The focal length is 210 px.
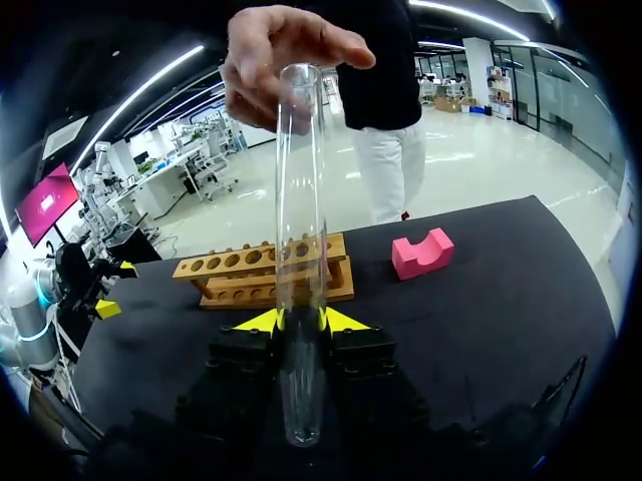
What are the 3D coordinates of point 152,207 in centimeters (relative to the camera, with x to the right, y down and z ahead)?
(-273.0, -44.7, 299.3)

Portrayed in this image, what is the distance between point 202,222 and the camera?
7.785 ft

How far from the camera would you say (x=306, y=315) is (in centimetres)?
8.5

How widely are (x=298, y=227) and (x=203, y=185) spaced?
372.5cm

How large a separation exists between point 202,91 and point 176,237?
15.426 ft

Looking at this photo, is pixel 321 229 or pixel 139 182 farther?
pixel 139 182

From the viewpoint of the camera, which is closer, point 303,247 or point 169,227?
point 303,247

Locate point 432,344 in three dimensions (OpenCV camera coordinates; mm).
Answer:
(137, 122, 180)

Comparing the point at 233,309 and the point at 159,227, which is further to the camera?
the point at 159,227

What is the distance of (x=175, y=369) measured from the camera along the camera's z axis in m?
0.22

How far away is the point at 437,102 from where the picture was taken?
399.1cm

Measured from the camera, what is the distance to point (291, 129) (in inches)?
3.41

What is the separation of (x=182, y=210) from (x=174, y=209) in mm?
366

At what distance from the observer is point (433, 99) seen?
162.45 inches

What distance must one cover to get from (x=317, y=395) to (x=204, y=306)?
279 millimetres

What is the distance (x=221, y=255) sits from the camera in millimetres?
262

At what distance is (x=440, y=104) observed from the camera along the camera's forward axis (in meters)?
3.96

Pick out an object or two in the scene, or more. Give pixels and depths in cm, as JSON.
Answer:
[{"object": "pink notched block", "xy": [421, 254], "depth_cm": 25.5}]
